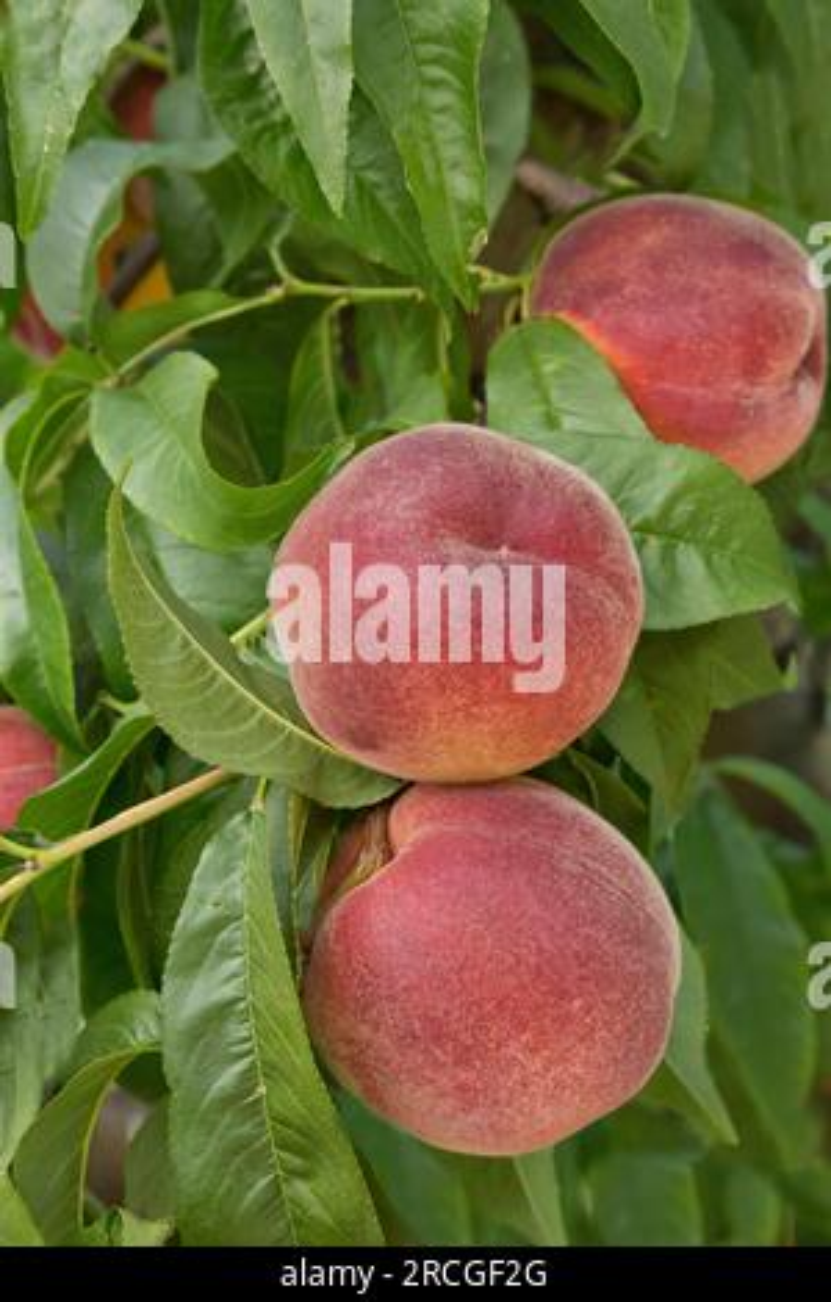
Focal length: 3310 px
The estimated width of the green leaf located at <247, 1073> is 2.8 cm.
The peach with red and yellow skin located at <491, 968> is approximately 7.5 cm in width.
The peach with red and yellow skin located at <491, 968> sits 65.7 cm from the camera.
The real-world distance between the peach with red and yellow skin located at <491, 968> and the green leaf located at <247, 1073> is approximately 5.4 cm.
